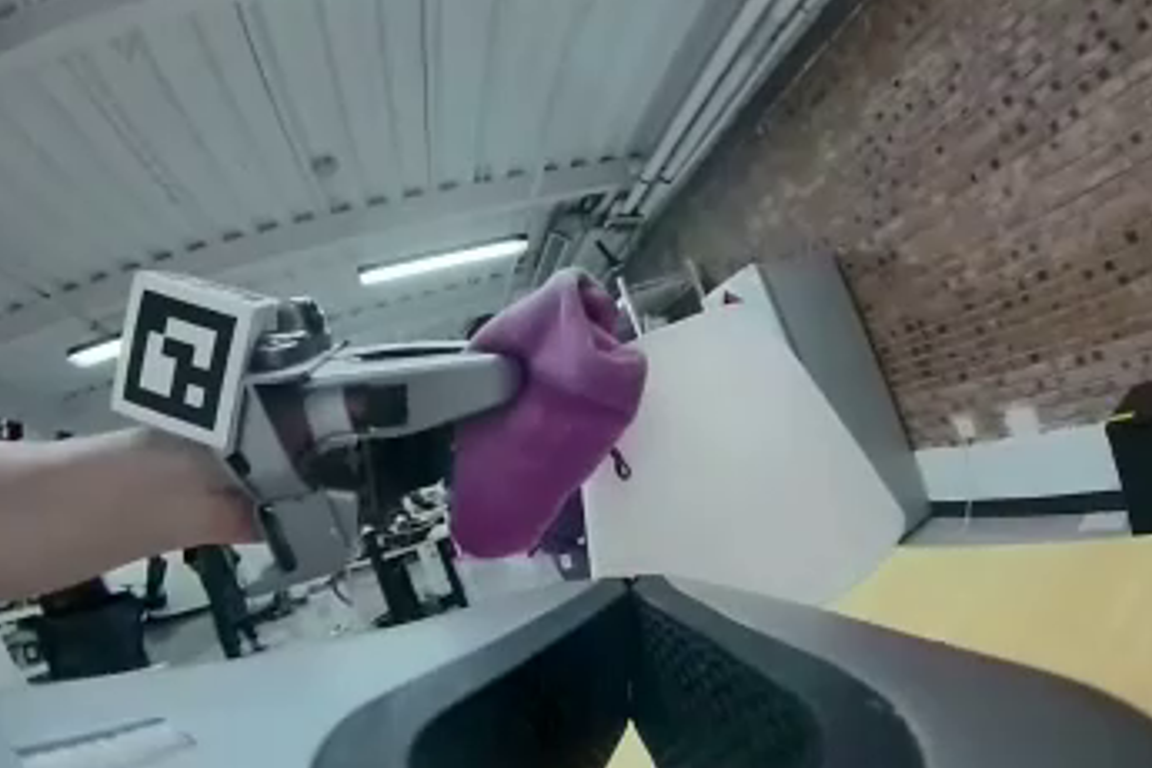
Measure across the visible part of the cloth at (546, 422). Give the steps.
True span ≈ 14.6 cm
Edges: (521, 554), (576, 272)
Apparent span = √((576 - 521)² + (554 - 272)²) = 287 px
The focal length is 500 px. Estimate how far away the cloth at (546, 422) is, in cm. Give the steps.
Distance = focal length · true span / apparent span = 500 · 14.6 / 287 = 25.4 cm
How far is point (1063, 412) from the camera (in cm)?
161.9
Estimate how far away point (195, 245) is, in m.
2.54
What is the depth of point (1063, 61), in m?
1.30
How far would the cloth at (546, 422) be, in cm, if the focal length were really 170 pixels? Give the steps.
Distance = focal length · true span / apparent span = 170 · 14.6 / 287 = 8.6 cm
